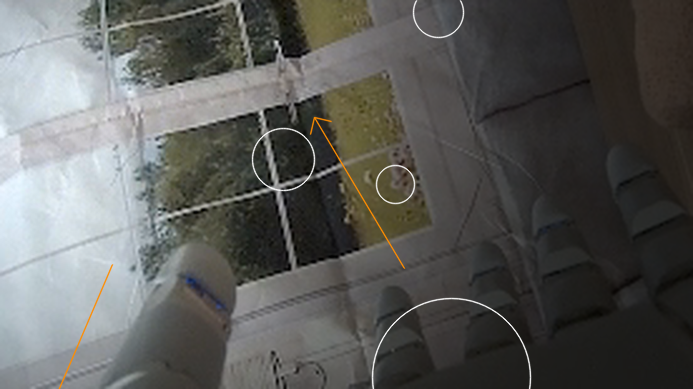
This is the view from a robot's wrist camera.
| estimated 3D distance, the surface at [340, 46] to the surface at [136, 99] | 19.5 cm. |
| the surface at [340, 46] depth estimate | 54.8 cm. |
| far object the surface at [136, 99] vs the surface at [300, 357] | The surface at [136, 99]. |
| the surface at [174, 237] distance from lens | 51.2 cm. |
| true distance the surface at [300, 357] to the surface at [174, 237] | 14.8 cm. |
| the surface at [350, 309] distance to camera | 47.7 cm. |
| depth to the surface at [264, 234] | 50.6 cm. |
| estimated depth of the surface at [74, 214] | 52.9 cm. |
